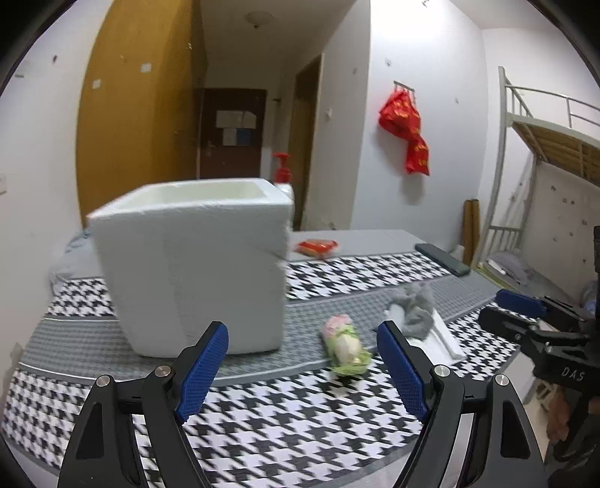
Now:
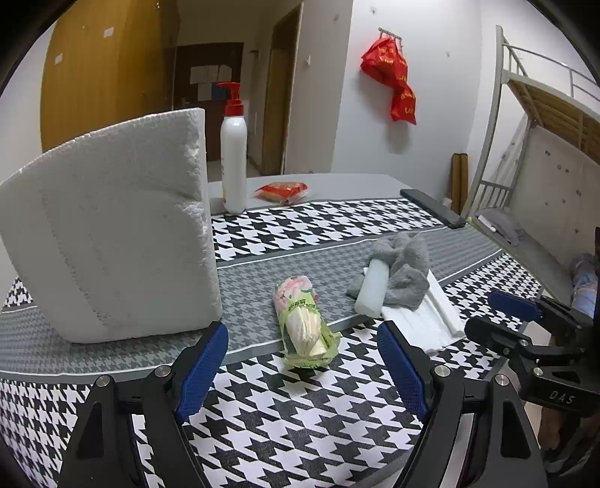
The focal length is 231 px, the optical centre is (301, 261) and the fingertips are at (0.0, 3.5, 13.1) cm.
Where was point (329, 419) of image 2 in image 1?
[364, 412]
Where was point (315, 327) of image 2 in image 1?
[357, 347]
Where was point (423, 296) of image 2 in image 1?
[429, 330]
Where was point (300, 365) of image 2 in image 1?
[345, 372]
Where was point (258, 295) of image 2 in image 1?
[308, 329]
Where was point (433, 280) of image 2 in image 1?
[438, 318]
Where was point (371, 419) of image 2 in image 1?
[393, 412]
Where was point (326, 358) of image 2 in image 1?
[363, 367]
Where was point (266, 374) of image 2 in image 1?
[318, 382]
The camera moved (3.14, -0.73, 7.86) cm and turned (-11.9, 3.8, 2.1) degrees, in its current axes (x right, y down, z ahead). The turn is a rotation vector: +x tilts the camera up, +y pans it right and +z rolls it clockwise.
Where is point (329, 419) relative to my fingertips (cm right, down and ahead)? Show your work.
In image 1: (364, 412)
Lens distortion: too large to triangulate
Depth by eye ≈ 12.9 cm
Right of the camera ≈ 1.9 cm
Down from the camera ≈ 10.7 cm
From the fingertips = (right, down, depth) - fingertips = (1.9, 10.7, 12.9) - (0.0, 3.5, 13.1) = (1.9, 7.2, -0.2) cm
Would the fingertips close on that exact spot? no
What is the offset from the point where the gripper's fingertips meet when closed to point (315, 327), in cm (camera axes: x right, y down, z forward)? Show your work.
In image 1: (357, 347)
Lens distortion: too large to triangulate
Depth by eye ≈ 14.4 cm
Right of the camera = (x - centre x) · depth / focal length = (315 - 301) · 14.4 / 231 = 0.9 cm
Down from the camera = (y - centre y) · depth / focal length = (327 - 261) · 14.4 / 231 = 4.1 cm
From the fingertips = (right, down, depth) - fingertips = (0.9, 4.1, 14.4) - (0.0, 3.5, 13.1) = (0.9, 0.6, 1.3) cm
Would the fingertips close on that exact spot? maybe
